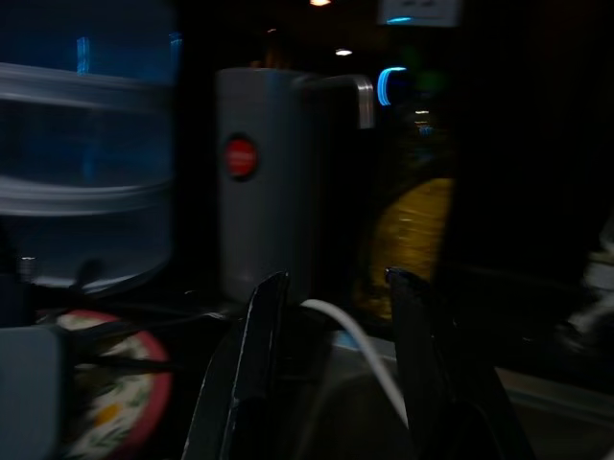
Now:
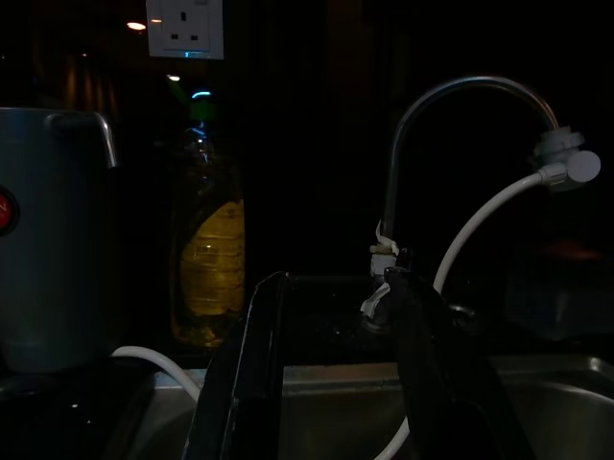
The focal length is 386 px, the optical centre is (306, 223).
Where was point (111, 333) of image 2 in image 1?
[305, 284]
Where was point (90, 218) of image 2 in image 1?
[308, 177]
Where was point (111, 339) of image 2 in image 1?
[303, 291]
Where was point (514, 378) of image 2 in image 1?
out of view
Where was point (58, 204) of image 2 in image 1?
[287, 160]
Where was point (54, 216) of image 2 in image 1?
[282, 170]
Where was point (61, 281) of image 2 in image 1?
[277, 229]
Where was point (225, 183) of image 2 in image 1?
[438, 159]
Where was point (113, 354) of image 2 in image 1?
[303, 304]
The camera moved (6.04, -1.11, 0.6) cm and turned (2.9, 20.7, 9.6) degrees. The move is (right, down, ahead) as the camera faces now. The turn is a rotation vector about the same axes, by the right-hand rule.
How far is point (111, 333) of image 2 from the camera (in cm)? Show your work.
In image 1: (305, 284)
Lens distortion: small
With the camera's turn undone = (305, 284) rotated by (-2.9, -20.7, -9.6) degrees = (172, 321)
Shift in x = 172 − 111 = 61 px
Pixels from centre = 172 − 306 = -134 px
Depth = (focal length × move right − pixels from centre × move ahead) / shift = (386 × 6.04 − (-134) × 0.6) / 61 = (2331.44 − (-80.4)) / 61 = 2411.84 / 61 = 39.5 cm
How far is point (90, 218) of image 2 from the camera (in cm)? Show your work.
In image 1: (308, 177)
Lens distortion: small
With the camera's turn undone = (308, 177) rotated by (-2.9, -20.7, -9.6) degrees = (157, 207)
Shift in x = 157 − 90 = 67 px
Pixels from centre = 157 − 306 = -149 px
Depth = (focal length × move right − pixels from centre × move ahead) / shift = (386 × 6.04 − (-149) × 0.6) / 67 = (2331.44 − (-89.4)) / 67 = 2420.84 / 67 = 36.1 cm
